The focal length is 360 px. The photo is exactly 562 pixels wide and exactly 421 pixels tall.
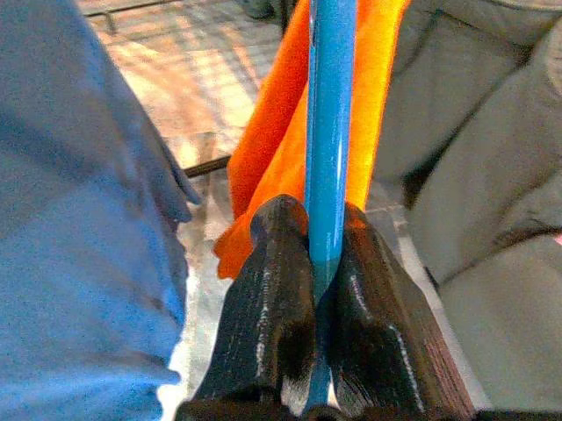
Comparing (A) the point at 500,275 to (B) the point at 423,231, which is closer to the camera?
(A) the point at 500,275

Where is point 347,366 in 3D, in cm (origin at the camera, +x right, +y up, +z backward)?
(1.2, -2.9, -6.6)

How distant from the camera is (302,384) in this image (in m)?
0.064

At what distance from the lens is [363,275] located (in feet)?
0.216

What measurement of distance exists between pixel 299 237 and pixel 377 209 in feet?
2.894

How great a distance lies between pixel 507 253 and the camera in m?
0.550

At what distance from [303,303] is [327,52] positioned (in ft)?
0.155

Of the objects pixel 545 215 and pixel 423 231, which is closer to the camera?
pixel 545 215

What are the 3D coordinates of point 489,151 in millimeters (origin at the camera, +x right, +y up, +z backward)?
(339, 92, -579)

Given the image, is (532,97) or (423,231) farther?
(423,231)

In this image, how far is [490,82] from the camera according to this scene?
0.558 metres

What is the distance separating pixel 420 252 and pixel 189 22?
0.988 metres

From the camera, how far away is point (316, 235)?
73 mm

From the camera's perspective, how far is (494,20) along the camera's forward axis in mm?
500

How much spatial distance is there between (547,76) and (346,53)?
1.722 ft

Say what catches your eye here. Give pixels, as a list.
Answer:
- blue hanger (329, 132)

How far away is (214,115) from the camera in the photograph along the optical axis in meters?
1.004

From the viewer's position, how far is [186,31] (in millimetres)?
1127
